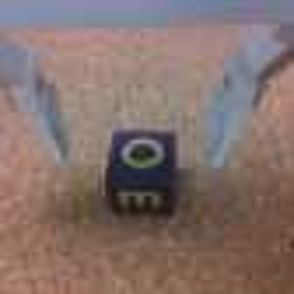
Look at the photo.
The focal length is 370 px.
<question>Can I get the width of the small purple cube?</question>
<answer>approx. 3.4 centimetres</answer>
